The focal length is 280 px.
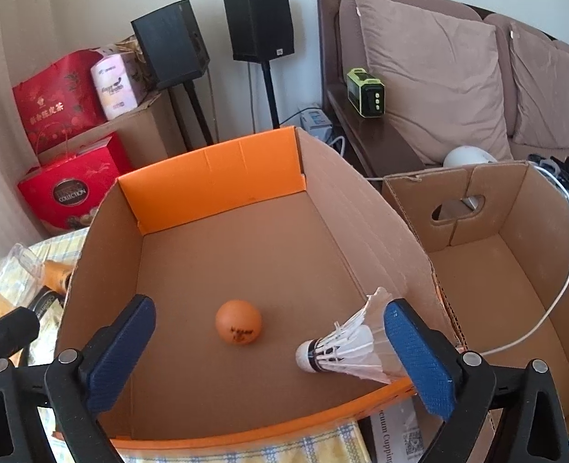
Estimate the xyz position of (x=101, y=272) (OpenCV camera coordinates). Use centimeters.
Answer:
(-17.5, 4.2, 22.5)

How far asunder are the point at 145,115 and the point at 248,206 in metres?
0.42

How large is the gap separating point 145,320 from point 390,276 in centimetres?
17.9

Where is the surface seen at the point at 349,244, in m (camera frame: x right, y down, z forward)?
(0.065, 0.013, 0.271)

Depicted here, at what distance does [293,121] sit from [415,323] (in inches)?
39.90

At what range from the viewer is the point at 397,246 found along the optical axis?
0.643ft

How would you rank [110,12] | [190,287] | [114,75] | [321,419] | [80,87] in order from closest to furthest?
1. [321,419]
2. [190,287]
3. [80,87]
4. [114,75]
5. [110,12]

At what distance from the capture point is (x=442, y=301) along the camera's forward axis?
14.1 centimetres

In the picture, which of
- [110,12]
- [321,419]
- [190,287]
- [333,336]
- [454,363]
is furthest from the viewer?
[110,12]

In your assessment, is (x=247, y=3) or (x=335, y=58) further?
(x=335, y=58)

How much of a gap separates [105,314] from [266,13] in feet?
2.57

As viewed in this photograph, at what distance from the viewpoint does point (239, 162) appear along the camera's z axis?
33.0 cm

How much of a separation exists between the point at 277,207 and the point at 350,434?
0.886ft

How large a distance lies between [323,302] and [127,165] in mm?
592

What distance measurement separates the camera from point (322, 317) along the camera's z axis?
0.24 meters

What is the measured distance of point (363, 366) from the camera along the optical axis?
14.9cm

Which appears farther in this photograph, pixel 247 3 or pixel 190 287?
pixel 247 3

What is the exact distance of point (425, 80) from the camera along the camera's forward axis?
0.62 m

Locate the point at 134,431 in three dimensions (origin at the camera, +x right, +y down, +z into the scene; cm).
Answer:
(-12.4, 17.3, 16.8)

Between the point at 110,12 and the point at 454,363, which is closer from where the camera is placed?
the point at 454,363

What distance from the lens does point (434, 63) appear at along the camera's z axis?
60.7 cm

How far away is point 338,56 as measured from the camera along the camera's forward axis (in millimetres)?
805

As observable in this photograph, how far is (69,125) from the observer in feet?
1.65
